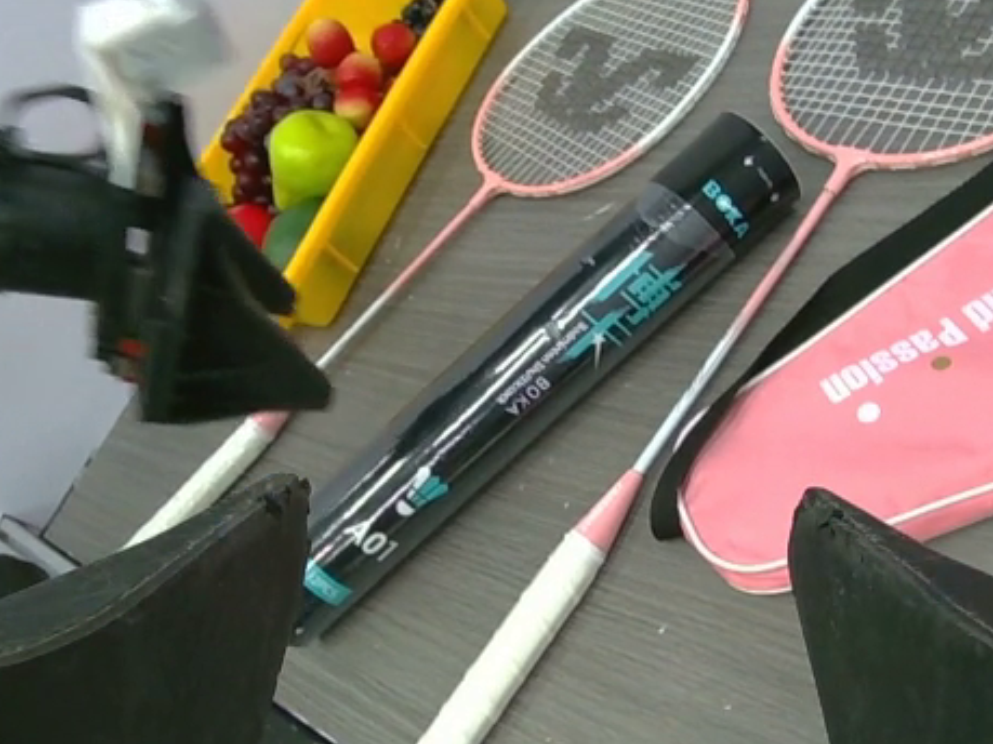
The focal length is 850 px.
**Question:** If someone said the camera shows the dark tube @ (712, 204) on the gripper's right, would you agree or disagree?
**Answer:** agree

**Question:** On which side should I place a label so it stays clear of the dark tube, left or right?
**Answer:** left

